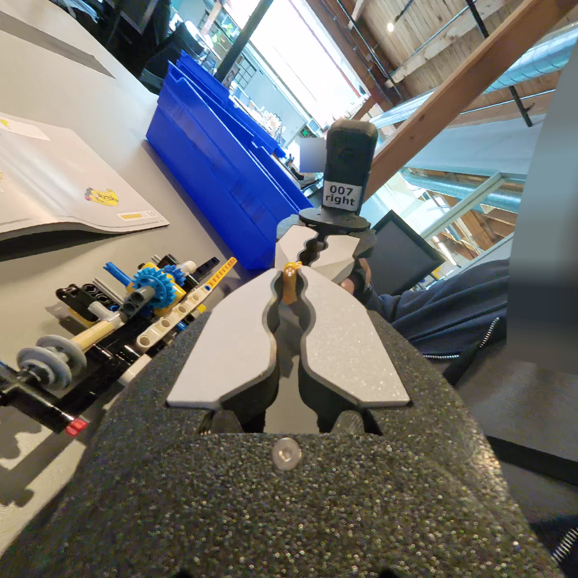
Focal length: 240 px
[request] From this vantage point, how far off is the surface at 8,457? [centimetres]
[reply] Roughly 9.0 cm.
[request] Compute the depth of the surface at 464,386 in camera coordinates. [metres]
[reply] Roughly 0.257 m.
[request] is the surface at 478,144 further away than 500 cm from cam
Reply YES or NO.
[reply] NO.
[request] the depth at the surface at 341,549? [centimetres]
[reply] Roughly 3.8 cm.
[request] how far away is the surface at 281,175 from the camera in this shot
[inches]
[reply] Roughly 19.4 in.
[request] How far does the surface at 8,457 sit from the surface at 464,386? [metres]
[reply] Roughly 0.337 m.
